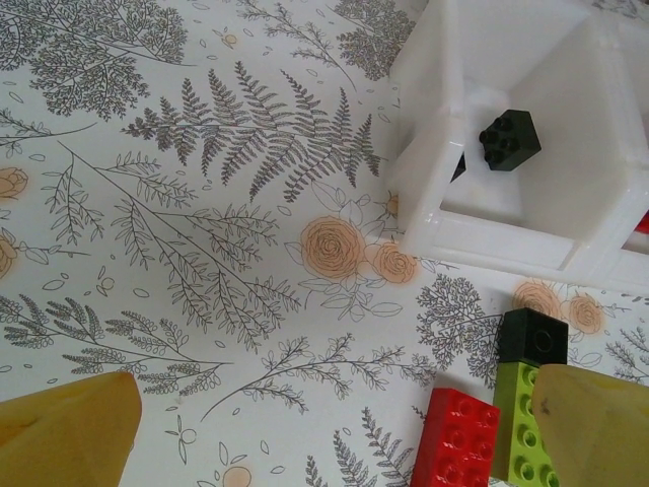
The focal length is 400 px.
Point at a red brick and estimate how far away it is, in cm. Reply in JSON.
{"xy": [456, 441], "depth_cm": 20.0}
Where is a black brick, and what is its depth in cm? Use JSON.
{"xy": [532, 337], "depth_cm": 23.0}
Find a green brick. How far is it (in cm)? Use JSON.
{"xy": [515, 426], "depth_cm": 21.3}
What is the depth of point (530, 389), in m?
0.223
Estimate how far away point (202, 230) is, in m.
0.220
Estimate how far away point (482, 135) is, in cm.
29.1
